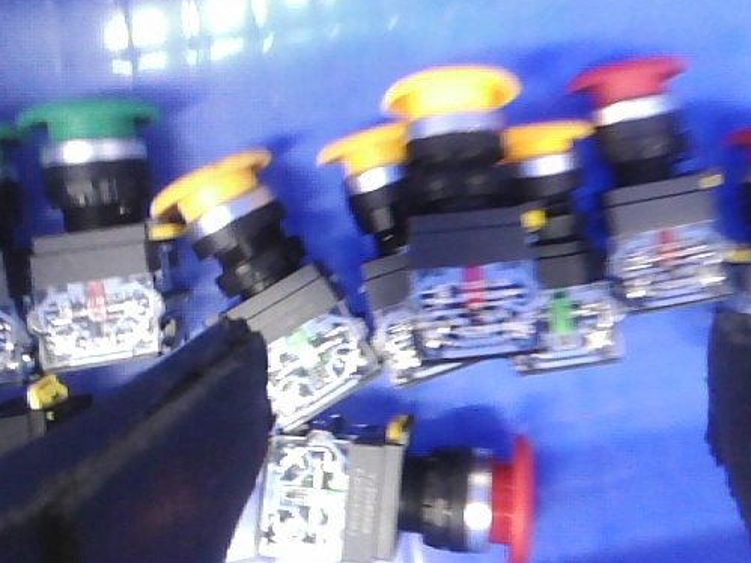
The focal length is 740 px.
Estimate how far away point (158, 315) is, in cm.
21.1
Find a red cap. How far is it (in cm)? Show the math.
Location: (611, 83)
Edges: (571, 92), (683, 69)
Size in the image = √((683 - 571)² + (92 - 69)²) = 114 px
Real size ≈ 3.5 cm
Depth = focal length × real size / size in the image = 740 × 3.5 / 114 = 22.7 cm
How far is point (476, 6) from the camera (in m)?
0.252
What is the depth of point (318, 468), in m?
0.208
